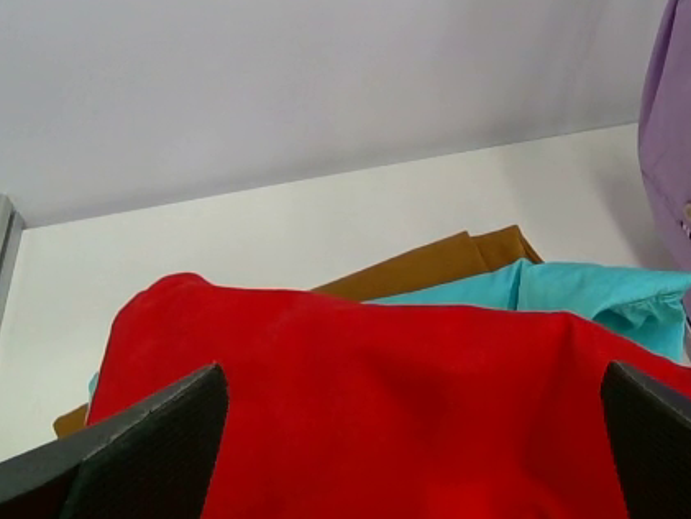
1. What is the distance between the camera and the spot at 608,28, in centimeters? Number only.
66.0
2. i need the depth for the spot at 601,280
Give it in centimeters. Number only.
24.7
3. How far off is the spot at 179,124 from whoever took this picture, in centimeters? Number only.
67.6
4. What's the straight distance from the spot at 601,280 over to the spot at 179,124, in centimeters? Number only.
52.5
5. Does the gap between the lens and the spot at 606,114 exceed 56 centimetres?
Yes.
6. Distance of the spot at 540,114 from the lens, in centimeters? Number only.
71.8
7. Is distance camera to the spot at 273,66 smaller than 28 centimetres?
No.
8. Checking: how far is the spot at 632,196 from my camera right now, in centimeters? Number only.
63.4
